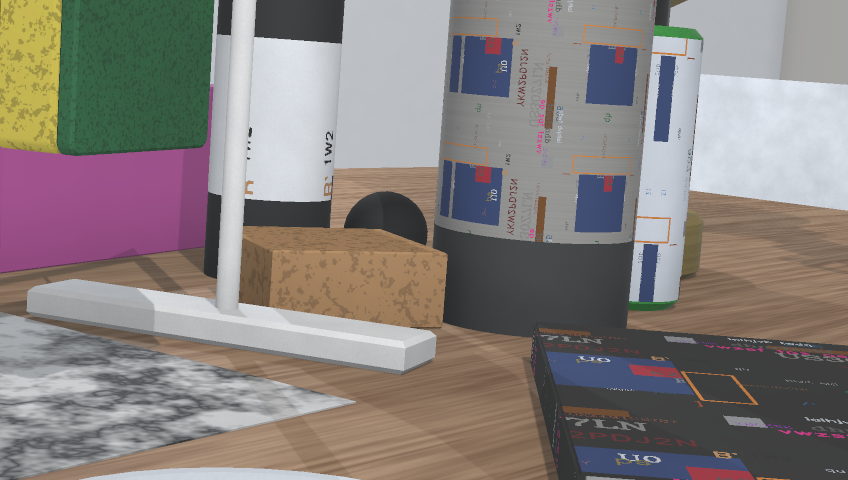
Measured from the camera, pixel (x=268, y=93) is 27.0 in away.
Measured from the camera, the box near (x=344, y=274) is 23.5 in away.
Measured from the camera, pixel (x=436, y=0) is 154.1 in away.
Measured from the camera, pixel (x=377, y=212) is 28.9 in away.
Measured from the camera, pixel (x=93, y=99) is 16.6 in away.
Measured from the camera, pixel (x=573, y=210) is 23.9 in away.
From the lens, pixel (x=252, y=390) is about 18.9 in away.
